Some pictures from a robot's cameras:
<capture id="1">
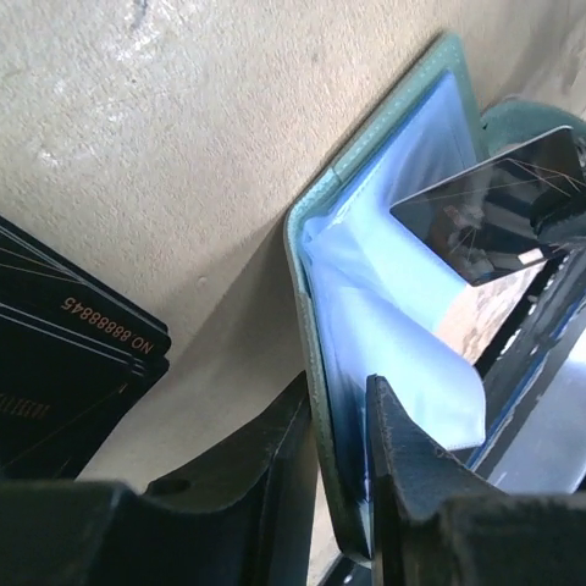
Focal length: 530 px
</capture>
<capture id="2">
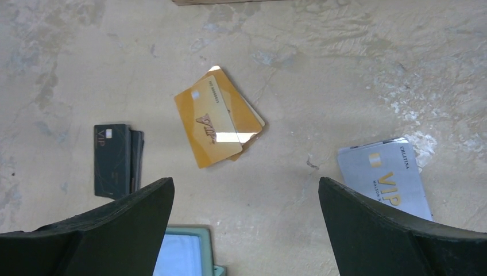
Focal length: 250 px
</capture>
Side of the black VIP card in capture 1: right.
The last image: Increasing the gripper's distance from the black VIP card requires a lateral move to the right.
